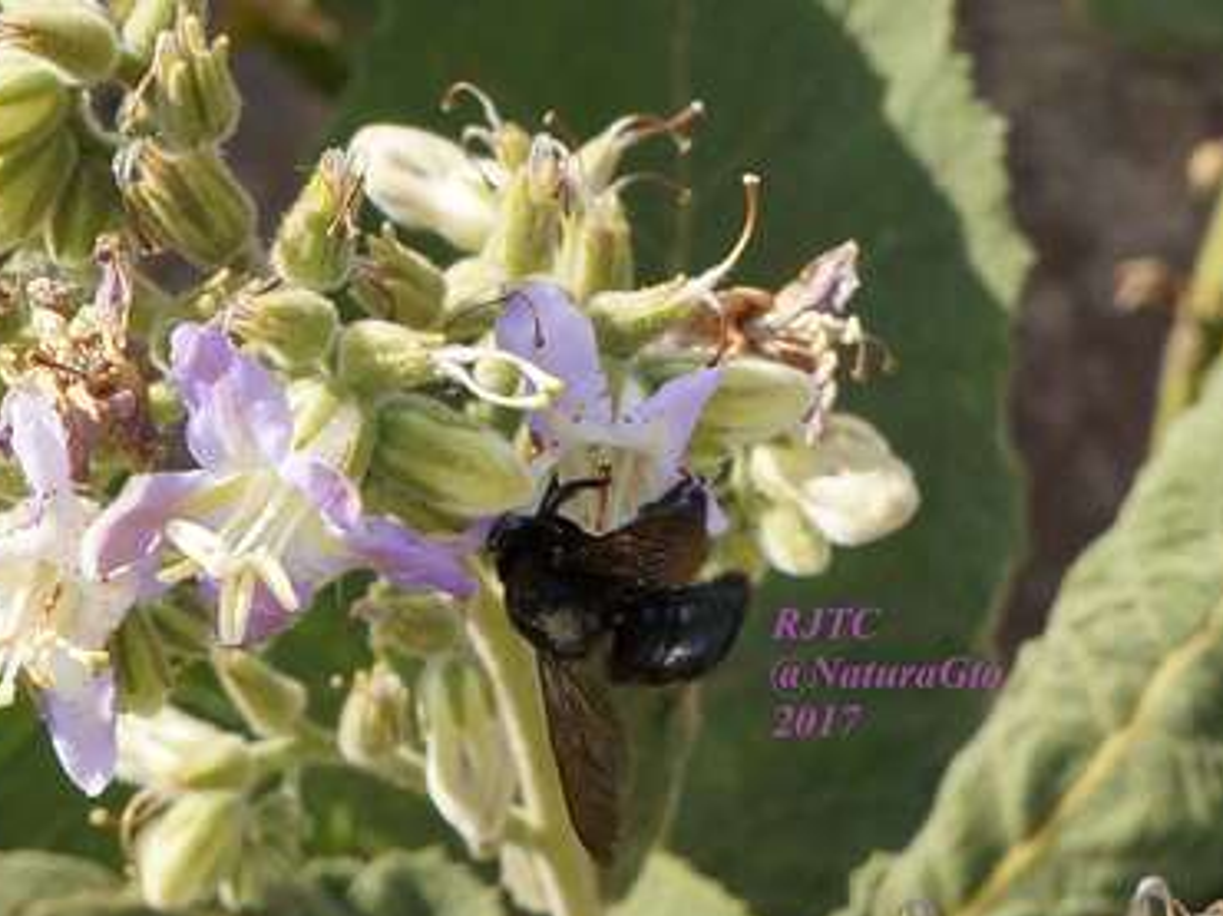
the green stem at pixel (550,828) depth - 434 millimeters
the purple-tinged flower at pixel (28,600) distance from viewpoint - 384 millimeters
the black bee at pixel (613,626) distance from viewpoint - 402 millimeters
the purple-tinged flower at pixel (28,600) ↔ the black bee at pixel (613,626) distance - 48 millimeters
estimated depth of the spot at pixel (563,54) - 540 millimeters
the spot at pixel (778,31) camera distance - 534 millimeters
